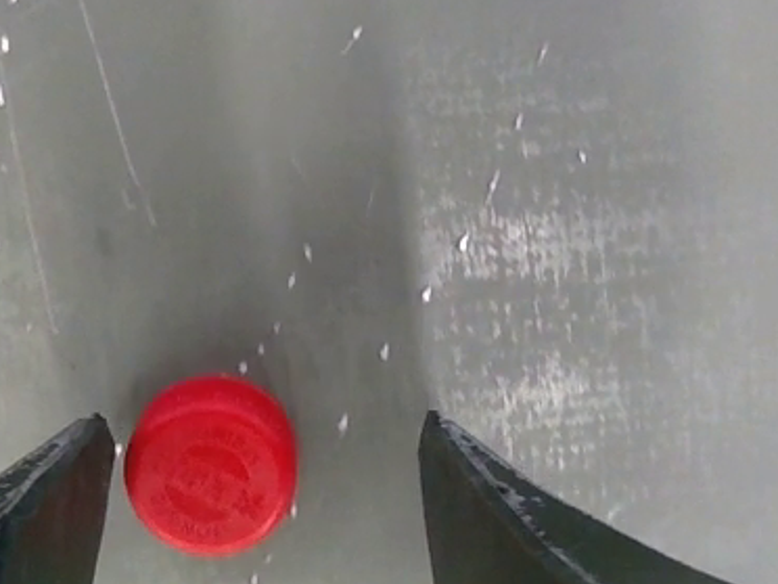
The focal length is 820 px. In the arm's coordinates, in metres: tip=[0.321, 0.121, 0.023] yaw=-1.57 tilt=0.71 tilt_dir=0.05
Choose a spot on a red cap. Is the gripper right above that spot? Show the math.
Red cap: at (208, 463)
Spot straight below the gripper: (265, 436)
Error right in the image ≈ -0.010 m
Error up in the image ≈ -0.004 m
Image right, in the arm's axes = (cos(yaw), sin(yaw)) = (cos(-1.57), sin(-1.57)) = (0.001, -1.000)
Image up, in the arm's axes = (-sin(yaw), cos(yaw)) = (1.000, 0.001)
Move = error right × image right + error up × image up = -0.010 × (0.001, -1.000) + (-0.004) × (1.000, 0.001) = (-0.004, 0.010) m
New position = tip + move = (0.321, 0.121) + (-0.004, 0.010) = (0.317, 0.131) m
Length of the move = √((-0.004)² + 0.010²) = 0.011 m
Lined up (within 0.02 m)? 0.011 < 0.02, so yes
